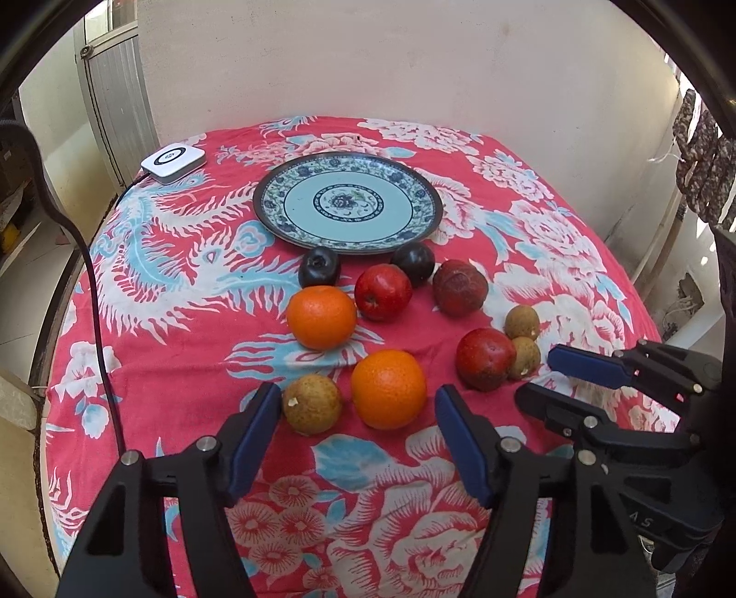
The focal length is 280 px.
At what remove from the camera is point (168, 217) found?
197mm

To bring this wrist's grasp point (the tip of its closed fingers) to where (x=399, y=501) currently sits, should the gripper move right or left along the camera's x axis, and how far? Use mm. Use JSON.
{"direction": "right", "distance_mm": 20}

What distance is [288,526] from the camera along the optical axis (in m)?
0.10

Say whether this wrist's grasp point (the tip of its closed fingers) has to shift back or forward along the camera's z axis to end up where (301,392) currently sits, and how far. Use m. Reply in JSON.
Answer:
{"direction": "back", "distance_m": 0.018}

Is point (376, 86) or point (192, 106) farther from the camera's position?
point (376, 86)

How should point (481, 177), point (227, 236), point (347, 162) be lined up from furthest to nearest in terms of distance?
1. point (481, 177)
2. point (347, 162)
3. point (227, 236)

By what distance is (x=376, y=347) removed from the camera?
148 millimetres

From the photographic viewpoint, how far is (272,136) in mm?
292

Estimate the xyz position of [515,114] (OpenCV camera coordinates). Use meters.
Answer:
(0.289, -0.366, 0.355)

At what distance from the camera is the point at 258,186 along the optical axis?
0.20m

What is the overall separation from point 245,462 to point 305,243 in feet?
0.42

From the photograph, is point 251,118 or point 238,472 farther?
point 251,118

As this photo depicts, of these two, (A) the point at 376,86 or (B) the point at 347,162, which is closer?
(B) the point at 347,162

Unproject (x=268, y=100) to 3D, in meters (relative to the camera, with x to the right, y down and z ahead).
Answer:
(-0.121, -0.294, 0.291)

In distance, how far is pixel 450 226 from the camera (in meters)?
0.22

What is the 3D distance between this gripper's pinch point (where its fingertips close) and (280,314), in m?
0.06

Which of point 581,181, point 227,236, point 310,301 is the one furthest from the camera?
point 581,181

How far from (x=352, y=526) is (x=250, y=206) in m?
0.22

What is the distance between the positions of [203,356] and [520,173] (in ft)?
1.40

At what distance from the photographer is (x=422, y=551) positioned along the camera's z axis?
0.303 ft

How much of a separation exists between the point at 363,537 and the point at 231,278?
163 mm

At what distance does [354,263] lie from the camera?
179 mm

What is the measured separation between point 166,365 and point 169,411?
0.087ft

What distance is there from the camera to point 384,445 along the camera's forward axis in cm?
12.1

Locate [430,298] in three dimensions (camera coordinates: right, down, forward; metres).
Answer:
(0.046, -0.010, 0.170)

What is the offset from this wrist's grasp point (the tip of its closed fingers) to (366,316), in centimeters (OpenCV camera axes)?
(0.6, -3.4, 2.1)

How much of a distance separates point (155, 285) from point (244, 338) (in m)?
0.09
